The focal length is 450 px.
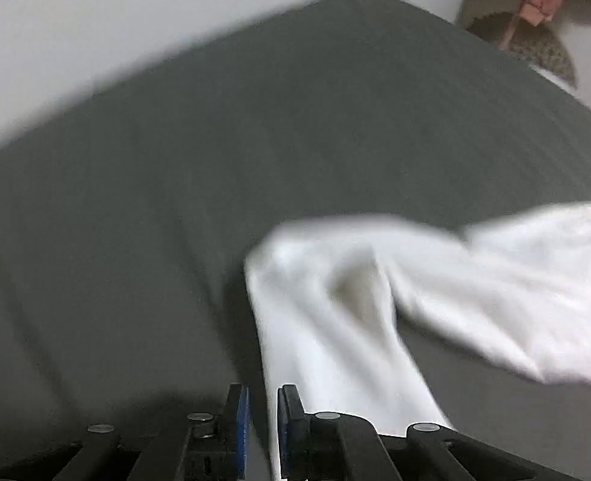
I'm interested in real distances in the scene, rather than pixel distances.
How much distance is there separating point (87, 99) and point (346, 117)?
7.20 inches

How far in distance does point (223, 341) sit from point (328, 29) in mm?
353

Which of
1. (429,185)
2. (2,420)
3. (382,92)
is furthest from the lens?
(382,92)

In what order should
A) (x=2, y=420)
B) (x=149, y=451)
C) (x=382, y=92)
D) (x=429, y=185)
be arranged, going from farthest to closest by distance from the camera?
1. (x=382, y=92)
2. (x=429, y=185)
3. (x=2, y=420)
4. (x=149, y=451)

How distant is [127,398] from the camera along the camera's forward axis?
168 mm

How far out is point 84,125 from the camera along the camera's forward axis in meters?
0.267

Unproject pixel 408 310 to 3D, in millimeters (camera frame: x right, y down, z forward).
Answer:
(55, 33, 214)

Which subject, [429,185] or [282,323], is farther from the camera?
[429,185]

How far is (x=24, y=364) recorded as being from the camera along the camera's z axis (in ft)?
0.541

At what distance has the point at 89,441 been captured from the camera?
0.080 metres

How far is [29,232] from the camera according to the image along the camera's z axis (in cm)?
20.8

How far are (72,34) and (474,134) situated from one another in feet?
1.069

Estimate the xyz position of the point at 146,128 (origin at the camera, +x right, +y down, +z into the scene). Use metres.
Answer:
(-0.093, -0.073, 0.273)

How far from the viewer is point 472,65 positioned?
17.69 inches

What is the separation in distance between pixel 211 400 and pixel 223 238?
85mm

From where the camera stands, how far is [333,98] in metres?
0.330

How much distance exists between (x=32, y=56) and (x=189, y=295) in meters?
0.233

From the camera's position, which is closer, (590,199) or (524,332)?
(524,332)

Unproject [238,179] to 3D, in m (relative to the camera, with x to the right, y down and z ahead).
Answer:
(-0.032, -0.035, 0.257)

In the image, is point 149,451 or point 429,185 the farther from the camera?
point 429,185

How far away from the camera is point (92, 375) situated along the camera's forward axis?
0.171m

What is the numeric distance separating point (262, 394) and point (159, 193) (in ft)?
0.406

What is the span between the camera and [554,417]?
0.198 metres
